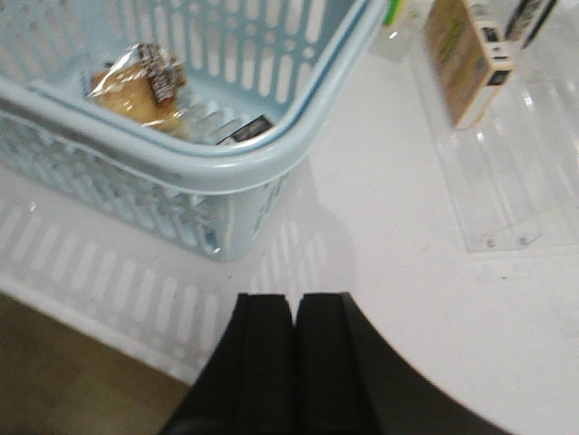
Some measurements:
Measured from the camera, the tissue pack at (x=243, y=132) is 377 millimeters away.
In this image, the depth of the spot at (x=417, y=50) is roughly 535 millimeters.
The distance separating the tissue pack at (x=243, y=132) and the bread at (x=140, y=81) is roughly 106 millimeters.
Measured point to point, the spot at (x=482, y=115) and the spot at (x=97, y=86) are 392 millimeters apart.
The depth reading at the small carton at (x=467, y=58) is 441 millimeters.
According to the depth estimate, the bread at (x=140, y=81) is 397 millimeters from the camera.
